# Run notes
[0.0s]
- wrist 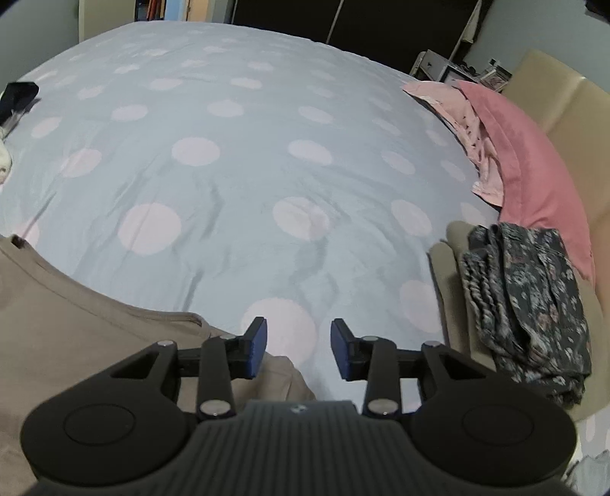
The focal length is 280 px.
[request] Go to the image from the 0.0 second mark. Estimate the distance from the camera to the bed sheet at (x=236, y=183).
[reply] ~14.1 inches.
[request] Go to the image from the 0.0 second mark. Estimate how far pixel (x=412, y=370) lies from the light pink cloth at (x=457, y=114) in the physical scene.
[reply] ~37.1 inches.
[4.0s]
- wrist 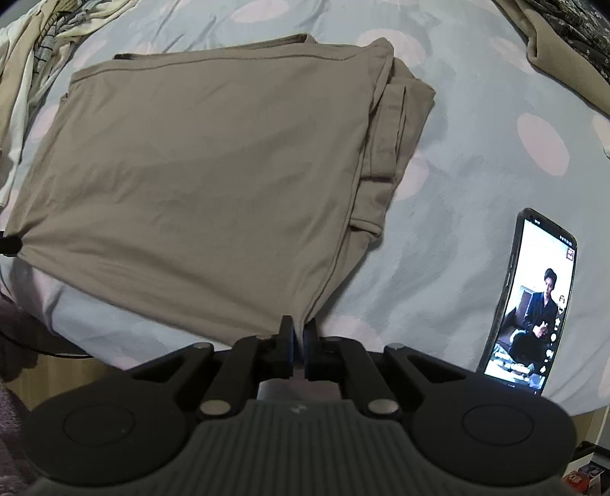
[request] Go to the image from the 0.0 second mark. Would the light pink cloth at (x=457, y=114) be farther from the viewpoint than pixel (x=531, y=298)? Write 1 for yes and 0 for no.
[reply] 1
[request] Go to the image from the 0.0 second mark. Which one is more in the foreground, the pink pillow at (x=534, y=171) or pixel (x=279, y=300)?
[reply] Pixel (x=279, y=300).
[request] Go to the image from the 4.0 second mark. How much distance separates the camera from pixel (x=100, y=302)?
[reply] ~7.9 inches.
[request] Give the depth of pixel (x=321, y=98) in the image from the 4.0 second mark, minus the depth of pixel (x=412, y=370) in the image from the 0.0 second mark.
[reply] 4.5 inches.
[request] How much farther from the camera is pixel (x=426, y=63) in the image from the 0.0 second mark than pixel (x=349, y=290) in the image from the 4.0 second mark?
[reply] 46.4 inches.
